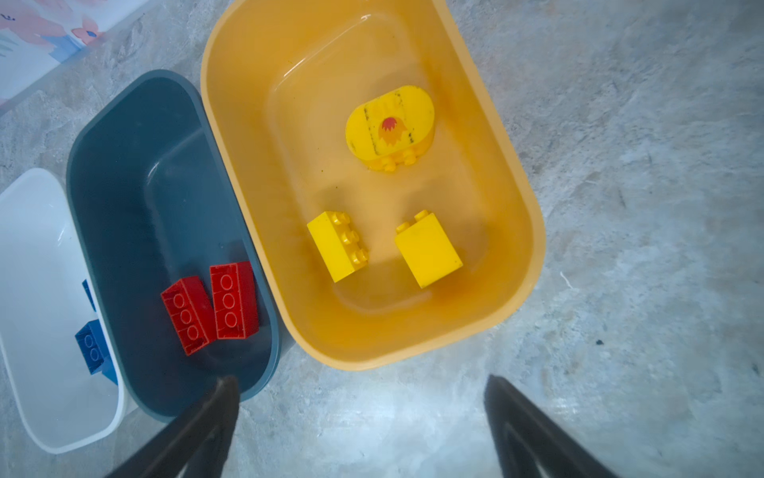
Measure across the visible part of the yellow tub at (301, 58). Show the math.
Real size ≈ 16.5 cm
Opposite edges: (242, 209), (498, 115)
Size in the image = √((498 - 242)² + (209 - 115)²) = 273 px
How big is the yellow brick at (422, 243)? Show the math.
Real size ≈ 3.8 cm
Opposite edges: (412, 225), (442, 277)
Size in the image = √((442 - 412)² + (277 - 225)²) = 60 px
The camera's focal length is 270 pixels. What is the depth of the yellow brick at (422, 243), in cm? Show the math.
Distance from the camera = focal length · real size / size in the image = 270 · 3.8 / 60 = 17.1 cm
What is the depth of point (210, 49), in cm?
18.9
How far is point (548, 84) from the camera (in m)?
0.188
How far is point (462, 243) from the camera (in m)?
0.206
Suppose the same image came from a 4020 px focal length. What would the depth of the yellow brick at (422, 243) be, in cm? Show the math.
Distance from the camera = focal length · real size / size in the image = 4020 · 3.8 / 60 = 254.6 cm
